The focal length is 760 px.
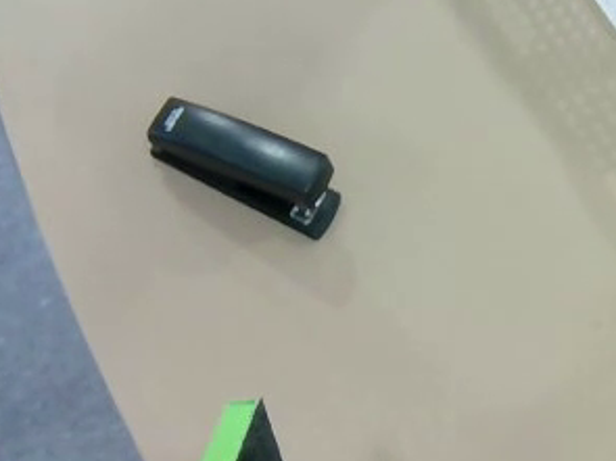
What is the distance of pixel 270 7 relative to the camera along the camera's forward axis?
51.0 centimetres

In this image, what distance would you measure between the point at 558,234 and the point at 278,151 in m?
0.189

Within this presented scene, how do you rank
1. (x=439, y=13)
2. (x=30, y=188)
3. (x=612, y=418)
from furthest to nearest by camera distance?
(x=439, y=13)
(x=30, y=188)
(x=612, y=418)

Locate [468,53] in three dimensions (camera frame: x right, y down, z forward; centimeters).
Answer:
(10.9, -12.2, 50.4)

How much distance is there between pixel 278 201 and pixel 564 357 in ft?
0.651

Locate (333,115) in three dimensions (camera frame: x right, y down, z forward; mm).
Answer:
(16, -74, 486)

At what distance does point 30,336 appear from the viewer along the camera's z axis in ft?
4.493

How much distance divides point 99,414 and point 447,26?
3.494 ft

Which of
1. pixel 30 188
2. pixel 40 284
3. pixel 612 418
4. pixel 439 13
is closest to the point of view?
pixel 612 418

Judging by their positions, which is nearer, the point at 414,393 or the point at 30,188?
the point at 414,393

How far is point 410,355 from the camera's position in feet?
1.447

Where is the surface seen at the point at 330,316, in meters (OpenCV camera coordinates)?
(0.013, 0.051, 0.447)

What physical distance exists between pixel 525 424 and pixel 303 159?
203 millimetres

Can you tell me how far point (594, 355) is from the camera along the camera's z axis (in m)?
0.442

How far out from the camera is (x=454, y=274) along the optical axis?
17.99 inches

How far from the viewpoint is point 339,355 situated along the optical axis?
17.31 inches

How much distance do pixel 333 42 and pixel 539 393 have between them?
0.266 m

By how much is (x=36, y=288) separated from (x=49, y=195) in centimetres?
100.9

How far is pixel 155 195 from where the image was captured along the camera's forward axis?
466 millimetres

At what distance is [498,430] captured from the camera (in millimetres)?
428

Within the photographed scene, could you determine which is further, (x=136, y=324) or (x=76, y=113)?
(x=76, y=113)

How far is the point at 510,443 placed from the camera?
0.426m

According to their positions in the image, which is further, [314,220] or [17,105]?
[17,105]
